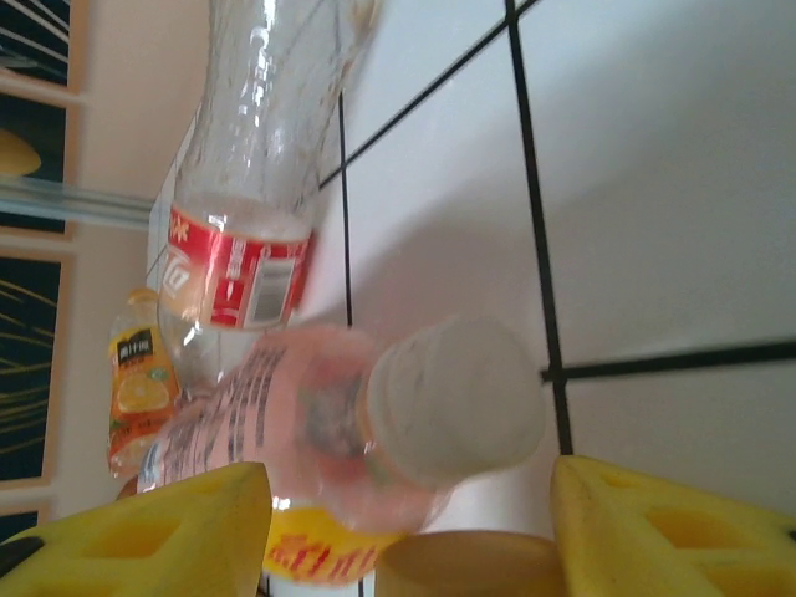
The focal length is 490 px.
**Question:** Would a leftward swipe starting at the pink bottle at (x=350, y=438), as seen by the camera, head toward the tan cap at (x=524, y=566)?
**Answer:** no

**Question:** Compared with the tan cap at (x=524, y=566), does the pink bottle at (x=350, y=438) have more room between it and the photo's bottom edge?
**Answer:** yes

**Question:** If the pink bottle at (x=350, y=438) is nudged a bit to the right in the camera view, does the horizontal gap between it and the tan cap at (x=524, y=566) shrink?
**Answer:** yes

